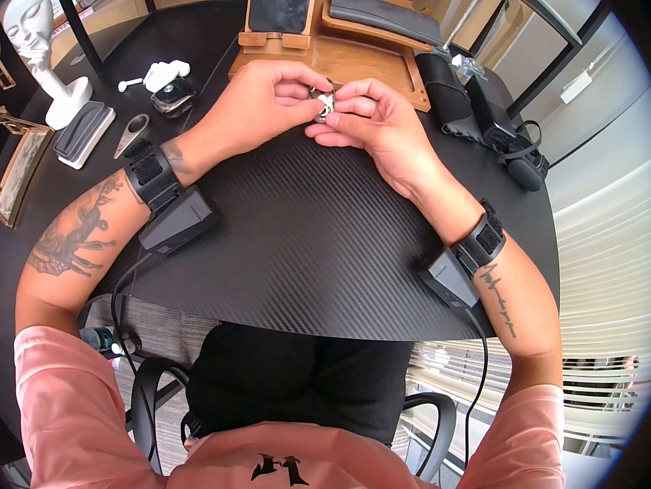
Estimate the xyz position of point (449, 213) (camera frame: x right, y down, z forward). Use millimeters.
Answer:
(112, -27, 206)

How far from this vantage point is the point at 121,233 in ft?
0.548

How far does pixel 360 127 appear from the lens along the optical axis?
20.5 centimetres

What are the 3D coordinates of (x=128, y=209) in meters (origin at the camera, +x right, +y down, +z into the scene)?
(-0.165, -0.029, 0.161)

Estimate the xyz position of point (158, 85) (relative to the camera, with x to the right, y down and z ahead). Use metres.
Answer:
(-0.220, -0.215, 0.229)

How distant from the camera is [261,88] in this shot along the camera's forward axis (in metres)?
0.174

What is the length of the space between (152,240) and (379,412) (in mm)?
471

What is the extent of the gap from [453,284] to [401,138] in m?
0.135

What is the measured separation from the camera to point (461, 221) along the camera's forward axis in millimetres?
204

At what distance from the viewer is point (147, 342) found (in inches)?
31.11

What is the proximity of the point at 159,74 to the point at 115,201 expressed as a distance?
22.7 centimetres

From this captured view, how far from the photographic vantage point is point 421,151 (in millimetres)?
196

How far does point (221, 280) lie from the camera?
23.1 cm

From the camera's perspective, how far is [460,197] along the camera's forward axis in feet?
0.649

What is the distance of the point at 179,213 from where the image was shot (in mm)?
176

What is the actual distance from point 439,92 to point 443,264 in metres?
0.275
